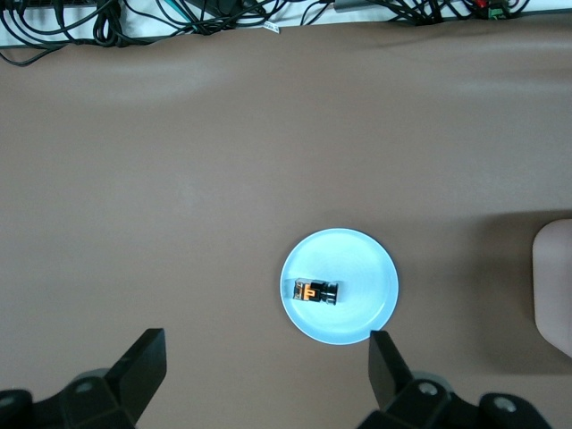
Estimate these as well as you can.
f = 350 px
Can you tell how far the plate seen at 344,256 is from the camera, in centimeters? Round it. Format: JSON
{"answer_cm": 56}

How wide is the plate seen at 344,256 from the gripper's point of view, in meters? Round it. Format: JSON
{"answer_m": 0.19}

